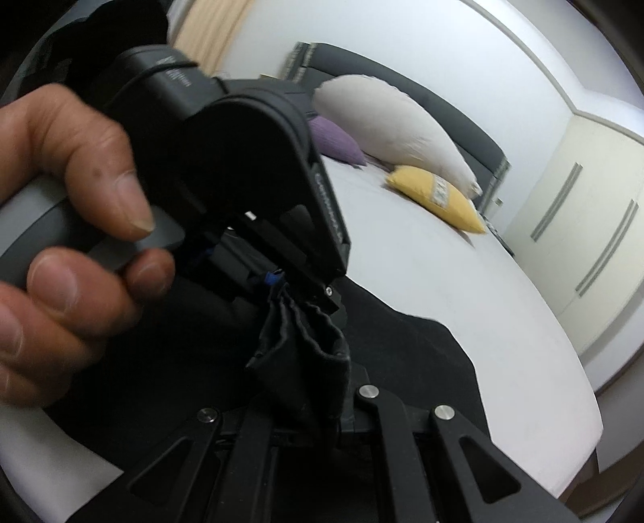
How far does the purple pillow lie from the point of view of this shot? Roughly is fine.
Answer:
~801 mm
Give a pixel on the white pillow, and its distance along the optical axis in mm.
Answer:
column 395, row 120, 1025 mm
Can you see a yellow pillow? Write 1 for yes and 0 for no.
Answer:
1
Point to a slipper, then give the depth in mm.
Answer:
Not found
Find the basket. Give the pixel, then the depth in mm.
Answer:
Basket not visible
